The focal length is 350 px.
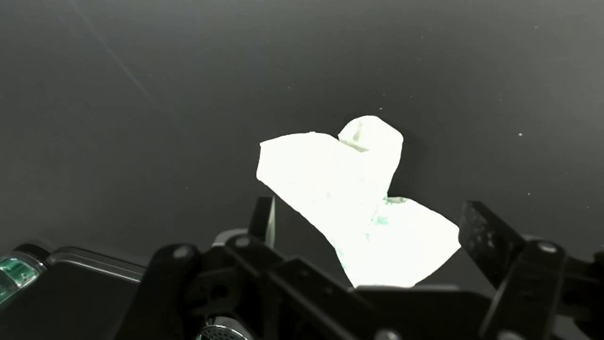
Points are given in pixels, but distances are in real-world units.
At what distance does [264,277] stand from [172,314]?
2.4cm

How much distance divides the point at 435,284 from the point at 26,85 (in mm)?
519

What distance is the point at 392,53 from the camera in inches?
11.69

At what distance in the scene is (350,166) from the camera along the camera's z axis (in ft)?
1.059

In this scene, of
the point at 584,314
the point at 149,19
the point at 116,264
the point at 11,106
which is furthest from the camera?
the point at 116,264

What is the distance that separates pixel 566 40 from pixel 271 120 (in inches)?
9.95

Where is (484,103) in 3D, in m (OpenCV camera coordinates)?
(0.155, -0.059, 0.297)

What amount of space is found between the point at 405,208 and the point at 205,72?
0.795ft

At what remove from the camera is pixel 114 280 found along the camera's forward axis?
0.491 m

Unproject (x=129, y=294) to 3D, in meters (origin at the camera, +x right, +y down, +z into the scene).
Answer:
(-0.245, 0.172, 0.487)

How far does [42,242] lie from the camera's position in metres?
0.520

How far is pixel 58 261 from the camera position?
0.505m

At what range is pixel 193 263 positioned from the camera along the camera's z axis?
0.102 metres

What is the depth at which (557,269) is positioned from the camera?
9.8cm

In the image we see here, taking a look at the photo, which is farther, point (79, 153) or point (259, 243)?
point (79, 153)

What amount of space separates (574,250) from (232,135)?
0.356 m

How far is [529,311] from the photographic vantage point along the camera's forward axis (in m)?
0.078

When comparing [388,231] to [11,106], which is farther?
[11,106]

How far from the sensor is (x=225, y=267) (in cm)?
11.1

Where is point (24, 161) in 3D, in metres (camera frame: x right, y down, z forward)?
(-0.365, -0.014, 0.454)

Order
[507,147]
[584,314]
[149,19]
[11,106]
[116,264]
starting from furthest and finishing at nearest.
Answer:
[116,264] > [11,106] > [149,19] > [507,147] > [584,314]

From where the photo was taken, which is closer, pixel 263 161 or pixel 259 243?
pixel 259 243

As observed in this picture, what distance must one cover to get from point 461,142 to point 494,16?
10.4 centimetres
